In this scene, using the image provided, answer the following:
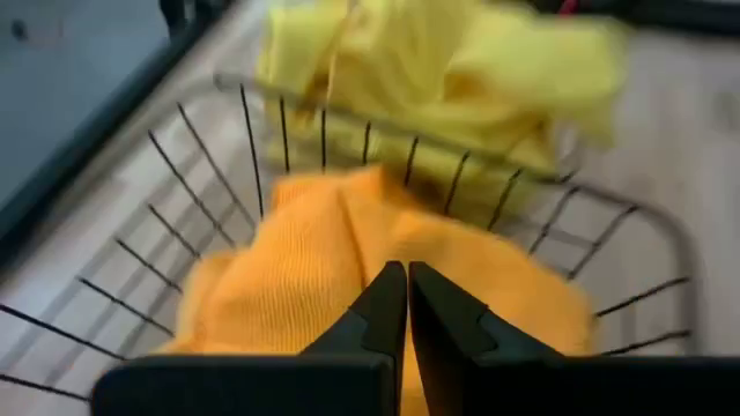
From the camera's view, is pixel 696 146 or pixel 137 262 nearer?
pixel 137 262

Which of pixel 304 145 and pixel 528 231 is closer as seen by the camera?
pixel 304 145

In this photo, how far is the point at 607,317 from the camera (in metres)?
0.263

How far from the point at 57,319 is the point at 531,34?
1.139 feet

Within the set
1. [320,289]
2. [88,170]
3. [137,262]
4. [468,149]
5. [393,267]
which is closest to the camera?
[393,267]

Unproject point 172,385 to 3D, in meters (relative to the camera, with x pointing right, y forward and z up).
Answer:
(-0.019, 0.035, -0.016)

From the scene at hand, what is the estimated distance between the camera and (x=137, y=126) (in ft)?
1.148

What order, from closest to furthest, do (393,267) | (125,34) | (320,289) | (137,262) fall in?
(393,267) → (320,289) → (137,262) → (125,34)

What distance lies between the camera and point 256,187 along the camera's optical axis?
1.005 feet

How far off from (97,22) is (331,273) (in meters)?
2.465

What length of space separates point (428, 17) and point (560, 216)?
19.2cm

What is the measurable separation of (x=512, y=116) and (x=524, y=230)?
117mm

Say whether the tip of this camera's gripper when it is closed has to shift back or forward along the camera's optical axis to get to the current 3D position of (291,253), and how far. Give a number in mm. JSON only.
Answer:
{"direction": "forward", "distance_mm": 35}

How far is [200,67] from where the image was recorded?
40.1 cm

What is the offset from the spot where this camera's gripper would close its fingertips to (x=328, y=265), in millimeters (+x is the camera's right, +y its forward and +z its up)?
(-27, 33, -1)

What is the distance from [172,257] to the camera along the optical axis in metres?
0.272

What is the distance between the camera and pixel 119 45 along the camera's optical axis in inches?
71.12

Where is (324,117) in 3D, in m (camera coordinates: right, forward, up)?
(-0.028, 0.211, 0.053)

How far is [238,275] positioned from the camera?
0.146 meters

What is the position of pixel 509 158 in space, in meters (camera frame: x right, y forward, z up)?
(0.079, 0.219, 0.031)

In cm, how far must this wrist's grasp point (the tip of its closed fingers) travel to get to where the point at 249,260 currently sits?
7.1

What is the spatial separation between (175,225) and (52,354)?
10.8cm

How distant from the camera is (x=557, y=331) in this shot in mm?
147

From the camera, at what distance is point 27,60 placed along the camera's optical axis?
1735 millimetres

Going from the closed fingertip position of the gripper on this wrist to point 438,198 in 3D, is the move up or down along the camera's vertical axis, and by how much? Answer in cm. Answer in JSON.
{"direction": "up", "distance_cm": 2.7}

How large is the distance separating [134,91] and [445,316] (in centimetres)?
41.0

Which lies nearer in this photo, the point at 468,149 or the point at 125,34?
the point at 468,149
